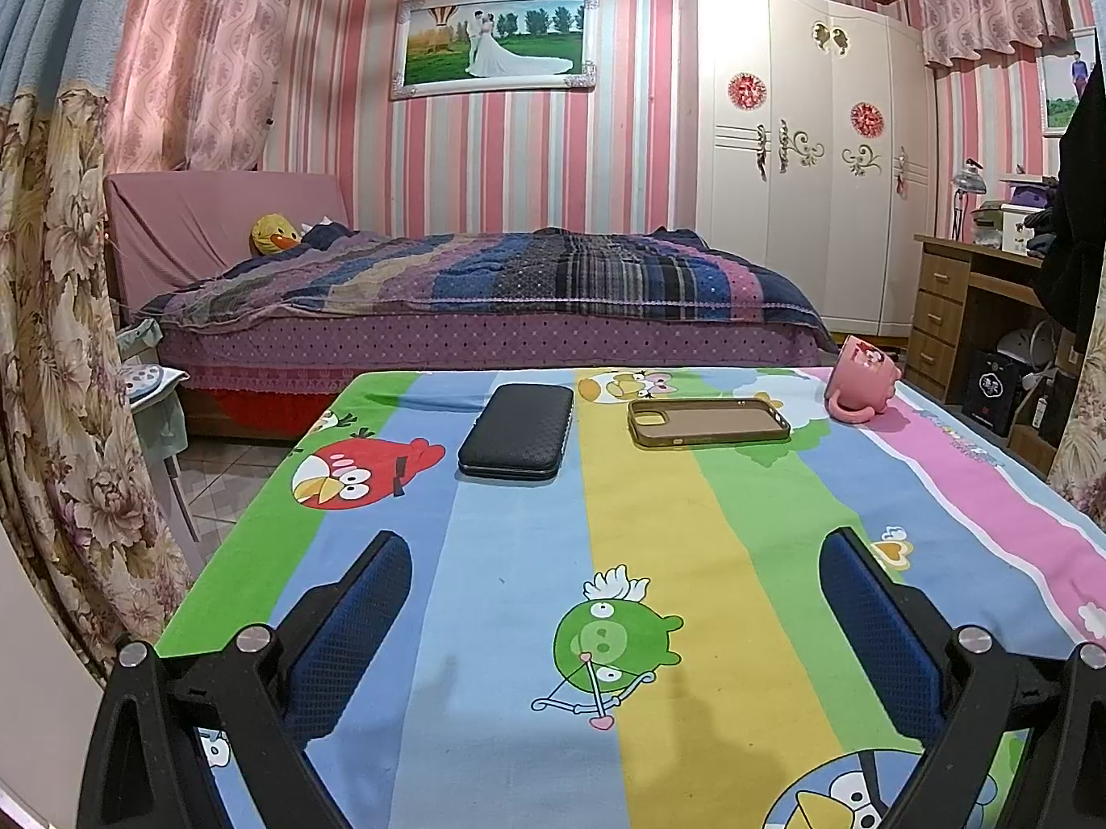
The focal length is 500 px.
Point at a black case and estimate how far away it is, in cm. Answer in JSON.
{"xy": [515, 438], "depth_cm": 40.8}
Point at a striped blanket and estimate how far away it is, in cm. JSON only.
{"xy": [663, 274], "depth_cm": 125.8}
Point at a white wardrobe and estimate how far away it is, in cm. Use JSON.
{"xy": [811, 99], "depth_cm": 226.7}
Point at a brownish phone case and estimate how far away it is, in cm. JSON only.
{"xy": [690, 423], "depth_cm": 46.8}
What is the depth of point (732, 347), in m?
1.231
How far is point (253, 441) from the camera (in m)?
1.331
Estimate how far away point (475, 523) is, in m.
0.320
